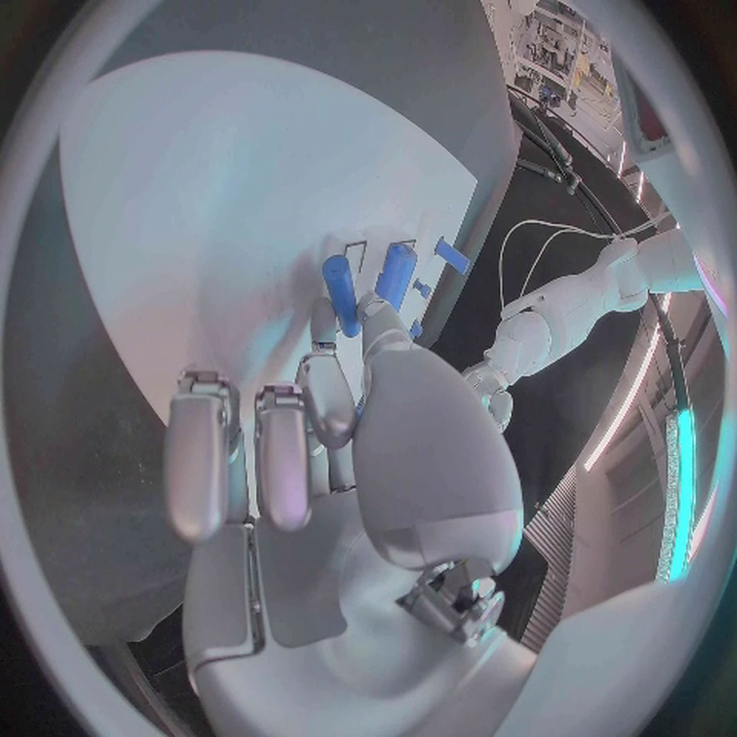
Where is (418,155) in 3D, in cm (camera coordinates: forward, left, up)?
(12.1, -4.3, 12.7)

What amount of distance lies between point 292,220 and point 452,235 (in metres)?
0.262

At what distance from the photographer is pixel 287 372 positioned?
0.144 meters

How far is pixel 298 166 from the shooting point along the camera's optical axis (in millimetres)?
71

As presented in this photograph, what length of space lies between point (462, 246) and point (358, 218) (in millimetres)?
348

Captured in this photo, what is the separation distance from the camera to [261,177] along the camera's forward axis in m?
0.063

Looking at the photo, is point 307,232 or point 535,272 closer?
point 307,232

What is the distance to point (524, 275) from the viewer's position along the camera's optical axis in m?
0.557

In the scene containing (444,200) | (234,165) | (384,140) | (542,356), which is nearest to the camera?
(234,165)

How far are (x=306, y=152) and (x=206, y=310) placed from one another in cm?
7.0

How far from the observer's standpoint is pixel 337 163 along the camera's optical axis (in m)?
0.084

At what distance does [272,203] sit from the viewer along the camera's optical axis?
2.87 inches

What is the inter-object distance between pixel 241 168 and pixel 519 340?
421 millimetres

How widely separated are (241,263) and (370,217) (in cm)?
8.6

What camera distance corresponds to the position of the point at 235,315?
8.8cm

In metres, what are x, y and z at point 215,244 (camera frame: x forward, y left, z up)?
(0.063, 0.056, 0.038)

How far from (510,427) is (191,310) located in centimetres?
118.0

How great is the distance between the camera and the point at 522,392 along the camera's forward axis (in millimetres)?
802

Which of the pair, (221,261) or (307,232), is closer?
(221,261)

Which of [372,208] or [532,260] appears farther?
[532,260]

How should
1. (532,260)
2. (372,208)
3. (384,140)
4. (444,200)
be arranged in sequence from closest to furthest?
(384,140)
(372,208)
(444,200)
(532,260)

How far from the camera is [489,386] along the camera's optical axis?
333 mm

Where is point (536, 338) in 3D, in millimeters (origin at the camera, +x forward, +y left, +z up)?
(292, -314, 42)
